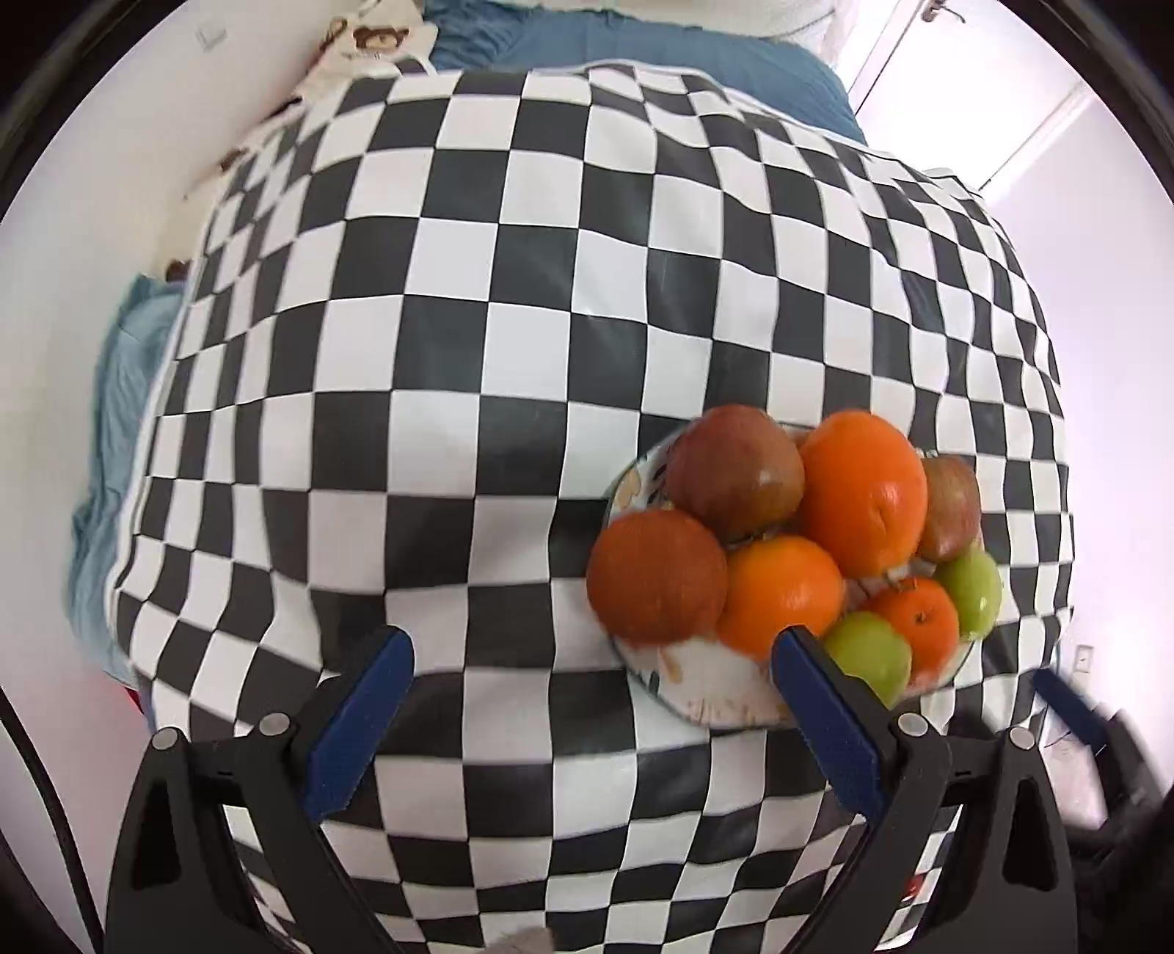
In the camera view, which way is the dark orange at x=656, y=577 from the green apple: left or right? left
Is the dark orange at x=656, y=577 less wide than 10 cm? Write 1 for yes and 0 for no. 1
